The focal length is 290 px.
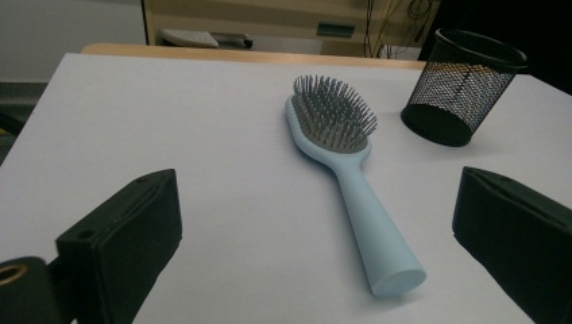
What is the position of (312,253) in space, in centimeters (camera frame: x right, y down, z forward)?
(1.6, 5.7, 18.4)

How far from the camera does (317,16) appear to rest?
1444 millimetres

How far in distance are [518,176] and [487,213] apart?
0.29 m

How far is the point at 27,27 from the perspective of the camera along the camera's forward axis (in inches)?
41.92

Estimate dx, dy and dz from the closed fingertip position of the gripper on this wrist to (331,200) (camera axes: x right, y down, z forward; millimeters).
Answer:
(24, 22, 109)

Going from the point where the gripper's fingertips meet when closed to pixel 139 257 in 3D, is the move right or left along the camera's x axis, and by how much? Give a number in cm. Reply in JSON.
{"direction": "left", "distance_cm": 4.4}

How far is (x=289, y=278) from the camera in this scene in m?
0.17

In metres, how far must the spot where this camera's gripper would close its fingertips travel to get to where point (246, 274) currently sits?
0.08

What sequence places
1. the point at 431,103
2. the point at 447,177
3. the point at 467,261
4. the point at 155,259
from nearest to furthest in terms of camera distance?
the point at 155,259 → the point at 467,261 → the point at 447,177 → the point at 431,103

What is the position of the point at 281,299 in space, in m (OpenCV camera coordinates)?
(-0.003, 0.074, 0.158)

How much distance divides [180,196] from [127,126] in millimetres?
95

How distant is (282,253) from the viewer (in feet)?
0.59

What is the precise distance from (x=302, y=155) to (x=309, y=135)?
0.02 m

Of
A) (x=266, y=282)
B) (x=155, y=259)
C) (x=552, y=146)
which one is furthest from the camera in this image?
(x=552, y=146)

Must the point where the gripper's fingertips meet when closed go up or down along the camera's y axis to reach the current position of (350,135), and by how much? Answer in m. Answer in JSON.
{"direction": "up", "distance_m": 0.030}

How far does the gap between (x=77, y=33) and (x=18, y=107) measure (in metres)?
0.42

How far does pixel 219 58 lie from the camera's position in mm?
441

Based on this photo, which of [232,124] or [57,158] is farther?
[232,124]

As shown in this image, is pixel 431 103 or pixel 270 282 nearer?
pixel 270 282

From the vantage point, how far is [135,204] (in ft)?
0.23

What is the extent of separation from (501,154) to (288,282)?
0.977 feet

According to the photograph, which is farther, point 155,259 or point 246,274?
point 246,274

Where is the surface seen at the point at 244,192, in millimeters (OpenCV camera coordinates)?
(-30, 22, 214)

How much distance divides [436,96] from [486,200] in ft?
0.83

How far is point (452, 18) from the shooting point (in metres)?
1.33

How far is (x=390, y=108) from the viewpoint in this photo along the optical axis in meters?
0.37

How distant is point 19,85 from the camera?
46.30 inches
